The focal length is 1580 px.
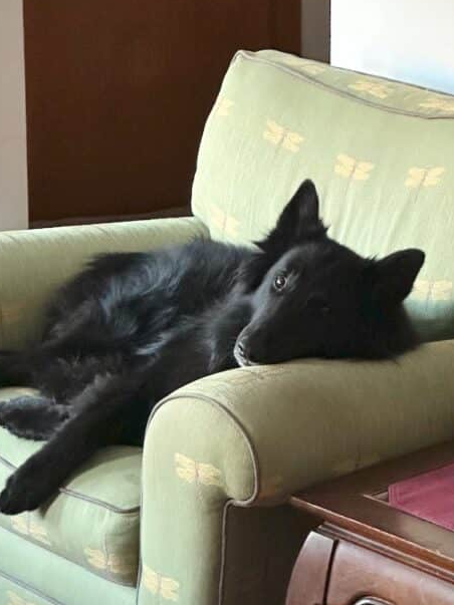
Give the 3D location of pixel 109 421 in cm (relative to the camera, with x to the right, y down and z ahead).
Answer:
(-17, 18, 236)

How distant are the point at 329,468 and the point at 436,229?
0.56 metres

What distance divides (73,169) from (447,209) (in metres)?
2.89

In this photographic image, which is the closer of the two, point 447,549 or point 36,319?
point 447,549

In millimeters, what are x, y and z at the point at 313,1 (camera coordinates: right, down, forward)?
(301, -1044, 5453)

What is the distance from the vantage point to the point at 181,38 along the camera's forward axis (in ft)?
17.3

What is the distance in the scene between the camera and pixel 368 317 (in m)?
2.23

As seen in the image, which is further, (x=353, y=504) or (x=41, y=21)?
(x=41, y=21)

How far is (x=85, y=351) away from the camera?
2616 millimetres

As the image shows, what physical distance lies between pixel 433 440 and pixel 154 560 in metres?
0.42

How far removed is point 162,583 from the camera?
85.0 inches

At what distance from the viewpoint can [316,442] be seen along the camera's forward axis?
2.05m

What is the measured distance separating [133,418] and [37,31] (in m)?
2.85

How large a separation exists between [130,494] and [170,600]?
0.17 metres

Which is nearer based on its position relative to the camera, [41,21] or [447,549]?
[447,549]

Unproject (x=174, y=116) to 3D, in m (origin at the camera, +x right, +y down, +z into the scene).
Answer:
(-0.18, -0.63, 5.35)

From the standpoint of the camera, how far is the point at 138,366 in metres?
2.50

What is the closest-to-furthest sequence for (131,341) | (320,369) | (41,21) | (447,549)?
(447,549)
(320,369)
(131,341)
(41,21)

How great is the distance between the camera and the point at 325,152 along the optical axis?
268 centimetres

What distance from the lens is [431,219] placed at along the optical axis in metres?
2.48

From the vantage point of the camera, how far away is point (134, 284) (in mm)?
2660

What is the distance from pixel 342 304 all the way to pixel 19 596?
70 centimetres

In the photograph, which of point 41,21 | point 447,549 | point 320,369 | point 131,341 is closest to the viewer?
point 447,549
